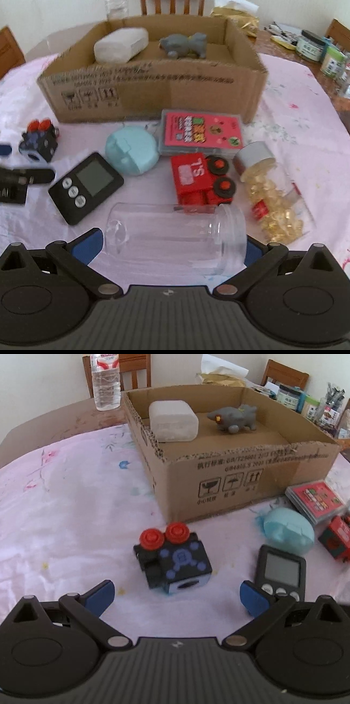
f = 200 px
| nearer item, the black digital timer at pixel <282, 570> vs the grey toy animal at pixel <233, 417> | black digital timer |
| camera range to the white plastic case at pixel <172, 420> (metres) | 0.229 |
| far object the pale blue round case at pixel <289, 531> vs the red card box at pixel <317, 499> | red card box |
